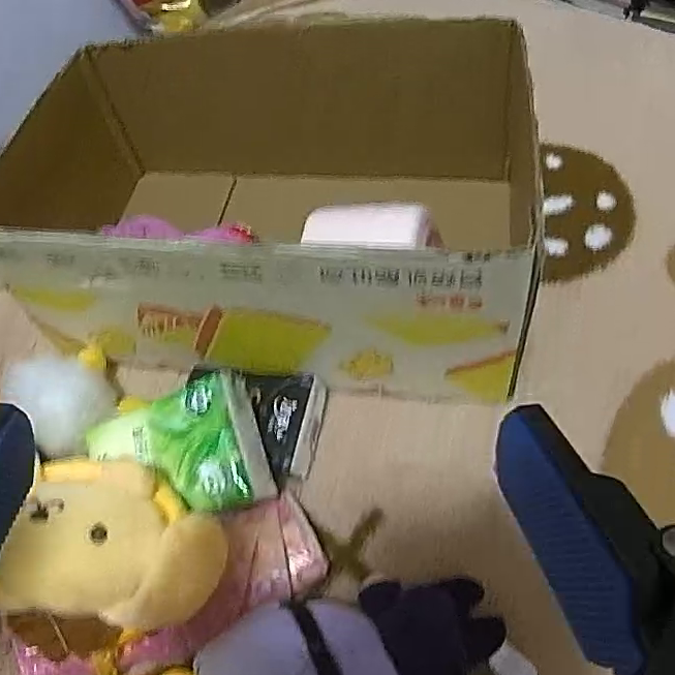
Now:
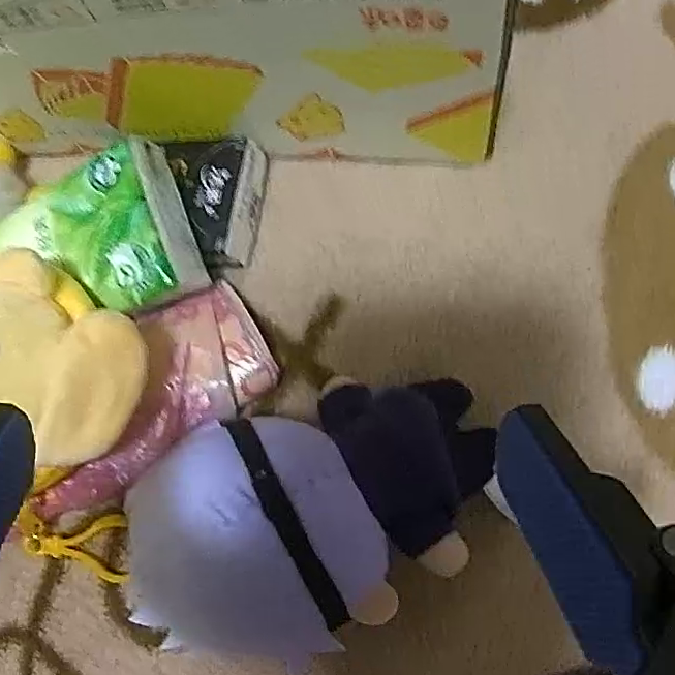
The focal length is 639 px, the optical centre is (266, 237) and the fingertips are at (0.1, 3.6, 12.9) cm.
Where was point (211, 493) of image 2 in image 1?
[272, 655]
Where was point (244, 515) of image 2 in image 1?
[297, 672]
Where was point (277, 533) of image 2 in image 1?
out of view
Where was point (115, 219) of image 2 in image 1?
[205, 439]
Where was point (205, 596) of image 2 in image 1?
out of view
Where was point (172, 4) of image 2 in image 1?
[268, 278]
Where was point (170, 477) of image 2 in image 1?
[233, 642]
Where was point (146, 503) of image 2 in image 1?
[211, 662]
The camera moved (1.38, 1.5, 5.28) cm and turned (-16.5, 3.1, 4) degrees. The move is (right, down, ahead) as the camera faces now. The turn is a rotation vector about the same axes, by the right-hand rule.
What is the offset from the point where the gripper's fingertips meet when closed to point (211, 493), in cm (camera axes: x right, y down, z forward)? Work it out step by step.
Match in image 1: (272, 655)
Lens distortion: too large to triangulate
Estimated depth ~ 15.0 cm
Right of the camera ~ -1.4 cm
Down from the camera ~ 6.4 cm
From the fingertips = (right, down, depth) - fingertips = (-1.4, 6.4, 15.0) - (0.1, 3.6, 12.9) = (-1.5, 2.8, 2.1) cm
If I closed now, would that point be between the fingertips? no
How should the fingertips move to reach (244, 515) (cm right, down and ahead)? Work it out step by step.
Match in image 1: (297, 672)
Lens distortion: too large to triangulate
Estimated depth ~ 14.5 cm
Right of the camera ~ -0.5 cm
Down from the camera ~ 6.8 cm
From the fingertips = (right, down, depth) - fingertips = (-0.5, 6.8, 14.5) - (0.1, 3.6, 12.9) = (-0.6, 3.2, 1.6) cm
If I closed now, would that point be between the fingertips? no
